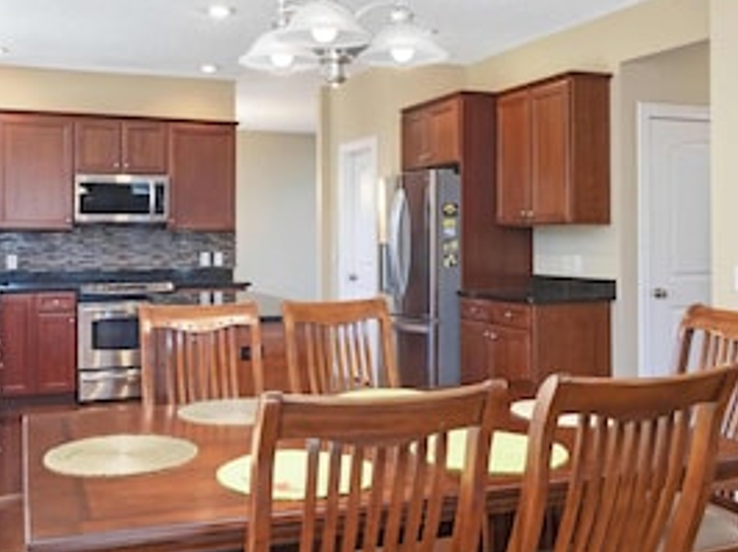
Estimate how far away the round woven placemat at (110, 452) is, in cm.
201.0
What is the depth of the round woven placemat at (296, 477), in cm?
182.9
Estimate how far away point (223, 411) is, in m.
2.49
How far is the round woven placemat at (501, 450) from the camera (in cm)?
196.9
